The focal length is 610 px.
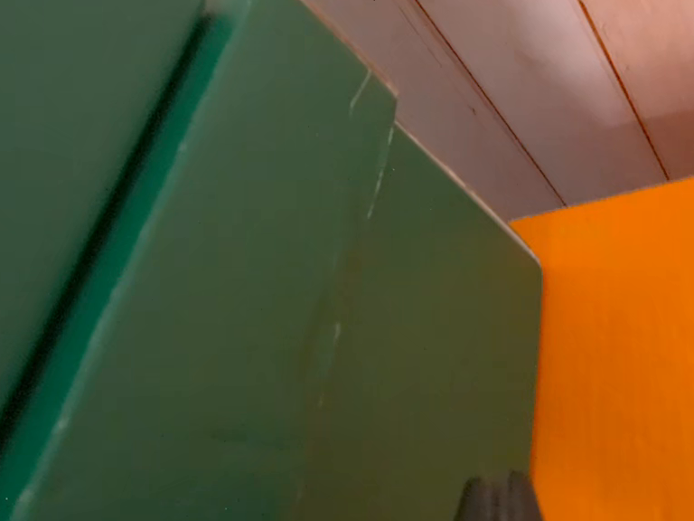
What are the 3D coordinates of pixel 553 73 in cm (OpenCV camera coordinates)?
(9.0, -7.7, 24.9)

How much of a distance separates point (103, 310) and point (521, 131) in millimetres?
248

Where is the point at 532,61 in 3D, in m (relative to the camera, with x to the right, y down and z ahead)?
(0.081, -0.082, 0.249)

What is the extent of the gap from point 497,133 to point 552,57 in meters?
0.067

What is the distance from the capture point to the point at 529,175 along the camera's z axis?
325mm

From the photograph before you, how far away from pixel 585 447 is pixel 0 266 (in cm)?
13.3

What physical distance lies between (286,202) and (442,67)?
0.650 ft

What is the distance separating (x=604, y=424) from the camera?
15.6 centimetres

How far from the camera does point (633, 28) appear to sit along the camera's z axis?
0.684ft

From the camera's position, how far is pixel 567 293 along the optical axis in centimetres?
17.7

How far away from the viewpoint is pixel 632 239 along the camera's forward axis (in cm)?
16.9

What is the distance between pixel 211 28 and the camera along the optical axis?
0.099 m

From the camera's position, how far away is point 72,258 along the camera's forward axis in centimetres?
8.8

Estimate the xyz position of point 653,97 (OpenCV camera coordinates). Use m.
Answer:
(0.132, -0.065, 0.234)

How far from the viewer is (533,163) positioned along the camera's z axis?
31.3 centimetres

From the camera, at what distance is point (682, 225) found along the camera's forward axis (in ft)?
0.518
